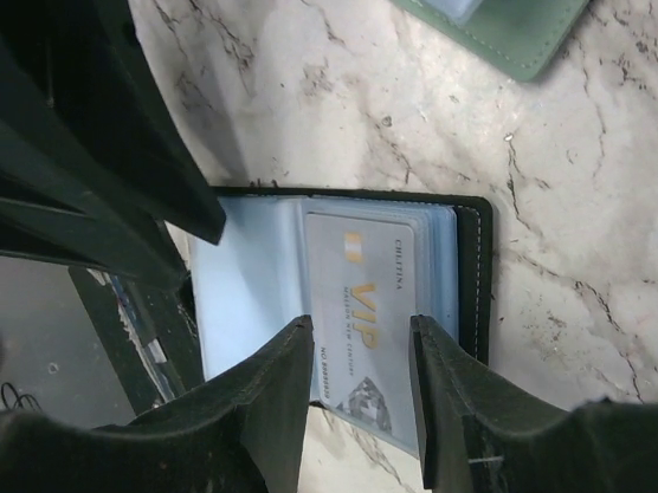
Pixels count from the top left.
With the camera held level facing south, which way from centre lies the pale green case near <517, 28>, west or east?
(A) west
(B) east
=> A
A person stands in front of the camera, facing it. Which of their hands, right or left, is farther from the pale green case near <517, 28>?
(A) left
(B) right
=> B
